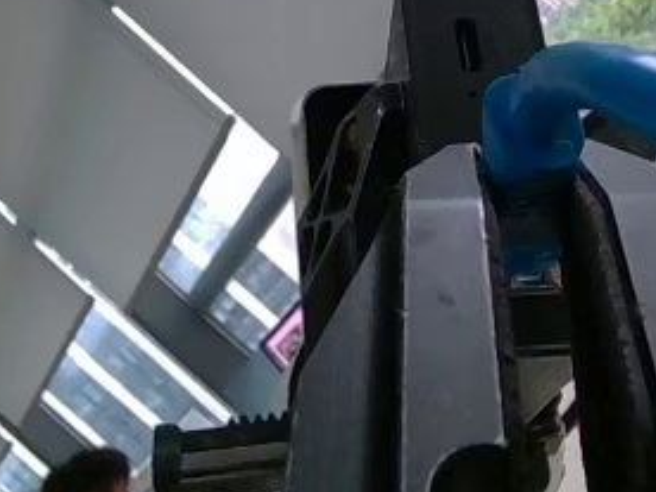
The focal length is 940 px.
The point at (x=303, y=260) or the point at (x=426, y=62), which one's closer?
point at (x=426, y=62)
I'd like to know the distance between the point at (x=412, y=139) and the point at (x=526, y=34). (Unit: cm) Roughly is fine.
2
Estimate the distance between the camera and the point at (x=616, y=250). (Unit: cm) Roughly is fine.
7
I'm wondering how far the point at (x=426, y=62) is from the point at (x=303, y=260). (Unit: cm) Roughly is fine.
8
How far away does the point at (x=526, y=34) sit from the point where this was shot? (Unit: cm) Roughly is fine.
13
